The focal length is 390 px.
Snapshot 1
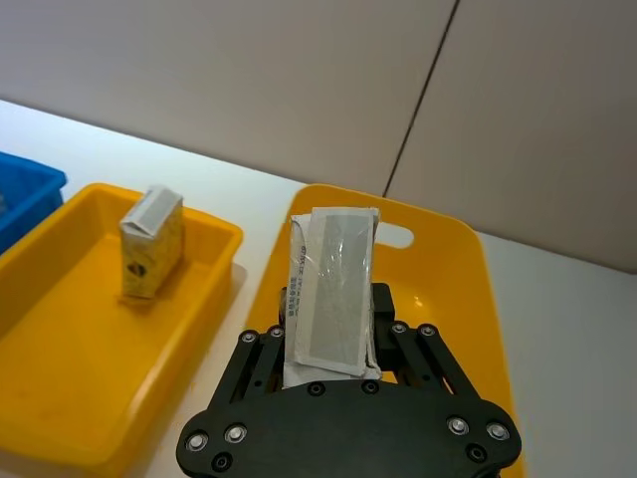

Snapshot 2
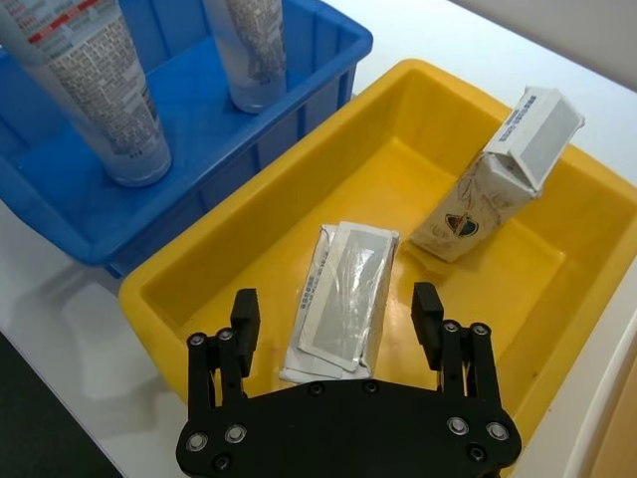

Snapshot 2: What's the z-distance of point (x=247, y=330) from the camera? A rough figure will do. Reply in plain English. It's 6 inches away.
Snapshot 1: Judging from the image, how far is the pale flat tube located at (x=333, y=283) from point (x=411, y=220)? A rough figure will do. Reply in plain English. My estimate is 12 inches.
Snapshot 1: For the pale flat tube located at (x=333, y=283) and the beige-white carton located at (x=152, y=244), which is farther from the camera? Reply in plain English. My answer is the beige-white carton.
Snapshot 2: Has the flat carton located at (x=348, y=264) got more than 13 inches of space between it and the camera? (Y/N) N
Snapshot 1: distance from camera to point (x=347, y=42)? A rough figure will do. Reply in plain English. Roughly 18 inches from the viewpoint.
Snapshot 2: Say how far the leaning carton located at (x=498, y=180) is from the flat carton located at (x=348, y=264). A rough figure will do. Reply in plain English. Around 3 inches.
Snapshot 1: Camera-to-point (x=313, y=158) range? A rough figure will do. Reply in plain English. It's 23 inches away.
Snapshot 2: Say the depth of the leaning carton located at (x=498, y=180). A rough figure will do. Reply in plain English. Estimated at 7 inches.
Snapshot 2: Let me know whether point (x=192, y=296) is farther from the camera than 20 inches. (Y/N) N
